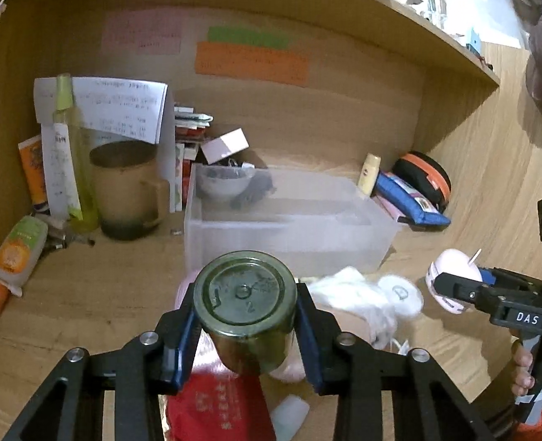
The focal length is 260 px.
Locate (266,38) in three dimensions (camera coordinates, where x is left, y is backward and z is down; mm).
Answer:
(1, -369, -322)

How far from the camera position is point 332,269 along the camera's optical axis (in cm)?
30.5

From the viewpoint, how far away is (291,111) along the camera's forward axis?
1.495 ft

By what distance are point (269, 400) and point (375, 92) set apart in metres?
0.566

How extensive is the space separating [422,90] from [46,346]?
79.9cm

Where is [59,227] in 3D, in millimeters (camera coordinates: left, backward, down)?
(284, -257, 8)

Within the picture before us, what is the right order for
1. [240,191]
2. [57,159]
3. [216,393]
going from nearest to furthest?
[216,393]
[57,159]
[240,191]

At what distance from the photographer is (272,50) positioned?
0.384 m

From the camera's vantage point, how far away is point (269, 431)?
0.128 m

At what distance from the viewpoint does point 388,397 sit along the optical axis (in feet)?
0.547

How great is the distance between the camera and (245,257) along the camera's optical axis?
0.361 feet

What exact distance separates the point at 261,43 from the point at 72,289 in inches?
18.42

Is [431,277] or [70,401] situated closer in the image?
[70,401]

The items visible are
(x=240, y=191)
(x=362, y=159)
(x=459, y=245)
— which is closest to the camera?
(x=240, y=191)

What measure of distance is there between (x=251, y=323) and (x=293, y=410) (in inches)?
4.66

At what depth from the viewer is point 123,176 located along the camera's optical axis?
0.805ft

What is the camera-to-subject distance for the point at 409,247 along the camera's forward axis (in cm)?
40.5

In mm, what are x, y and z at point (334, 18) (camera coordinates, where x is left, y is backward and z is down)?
(-113, -311, -327)

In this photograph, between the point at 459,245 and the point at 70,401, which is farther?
the point at 459,245

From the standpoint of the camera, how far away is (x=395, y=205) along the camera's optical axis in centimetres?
48.7

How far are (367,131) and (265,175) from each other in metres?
0.293

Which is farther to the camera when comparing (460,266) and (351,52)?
(351,52)

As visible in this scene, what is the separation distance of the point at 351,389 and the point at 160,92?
0.277 m
